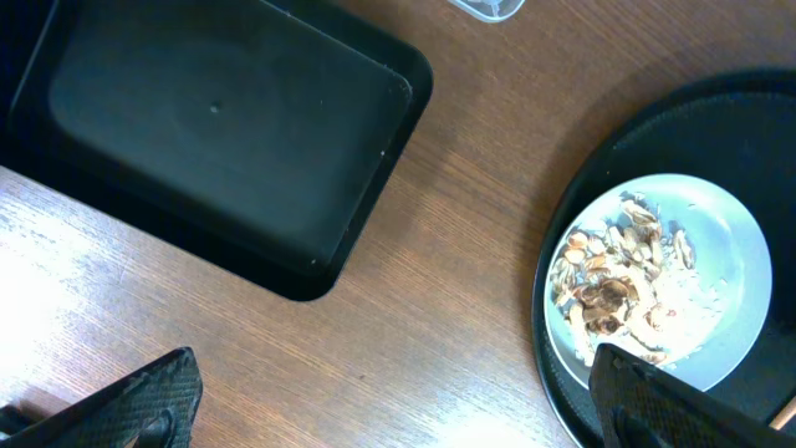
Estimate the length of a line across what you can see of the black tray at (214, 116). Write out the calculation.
Actual span ≈ 25.7 cm
Edge pixels: (45, 28), (383, 186)
Span in pixels = √((383 - 45)² + (186 - 28)²) = 373 px
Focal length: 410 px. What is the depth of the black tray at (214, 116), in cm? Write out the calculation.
Distance from the camera = focal length · actual span / span in pixels = 410 · 25.7 / 373 = 28.2 cm
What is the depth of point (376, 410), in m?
0.331
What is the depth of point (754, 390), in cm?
35.2
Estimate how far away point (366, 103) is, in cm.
29.9
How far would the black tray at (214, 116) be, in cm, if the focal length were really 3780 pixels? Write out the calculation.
Distance from the camera = focal length · actual span / span in pixels = 3780 · 25.7 / 373 = 260.4 cm
